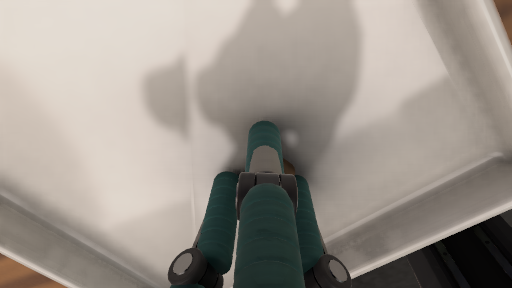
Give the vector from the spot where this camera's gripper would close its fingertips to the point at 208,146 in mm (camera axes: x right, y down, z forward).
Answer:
(-24, -16, 5)

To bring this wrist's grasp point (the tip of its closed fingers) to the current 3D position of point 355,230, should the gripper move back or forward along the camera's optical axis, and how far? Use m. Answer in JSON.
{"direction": "forward", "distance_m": 0.030}

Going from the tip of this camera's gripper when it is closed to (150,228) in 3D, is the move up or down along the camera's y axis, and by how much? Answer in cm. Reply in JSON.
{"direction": "down", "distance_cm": 3.0}

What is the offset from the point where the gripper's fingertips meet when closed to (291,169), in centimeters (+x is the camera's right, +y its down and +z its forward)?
(1.3, -0.6, 0.3)

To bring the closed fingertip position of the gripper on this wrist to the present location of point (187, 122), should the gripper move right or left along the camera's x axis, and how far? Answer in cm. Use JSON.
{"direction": "left", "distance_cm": 3.2}

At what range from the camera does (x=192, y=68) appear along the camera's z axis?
11.6 cm

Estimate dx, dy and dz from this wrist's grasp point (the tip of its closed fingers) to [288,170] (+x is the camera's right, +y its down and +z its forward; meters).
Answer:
(0.012, -0.006, 0.002)

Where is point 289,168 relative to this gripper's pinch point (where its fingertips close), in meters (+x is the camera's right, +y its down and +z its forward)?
(0.012, -0.006, 0.003)

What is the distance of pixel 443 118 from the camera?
125 millimetres

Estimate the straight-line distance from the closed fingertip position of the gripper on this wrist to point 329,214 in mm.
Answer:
49

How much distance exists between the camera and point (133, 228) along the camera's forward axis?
16.4 centimetres

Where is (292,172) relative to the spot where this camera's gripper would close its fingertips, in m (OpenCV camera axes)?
(0.014, -0.005, 0.003)

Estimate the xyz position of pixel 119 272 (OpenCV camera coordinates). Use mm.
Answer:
(-83, 78, 179)

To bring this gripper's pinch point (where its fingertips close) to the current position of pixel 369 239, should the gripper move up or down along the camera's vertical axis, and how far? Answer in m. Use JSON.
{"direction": "down", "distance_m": 0.032}

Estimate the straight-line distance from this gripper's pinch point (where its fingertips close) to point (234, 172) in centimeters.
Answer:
1.8

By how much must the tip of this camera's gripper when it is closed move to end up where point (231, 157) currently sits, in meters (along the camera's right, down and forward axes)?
(-0.014, -0.011, 0.008)

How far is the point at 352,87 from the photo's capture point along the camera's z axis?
0.389 ft
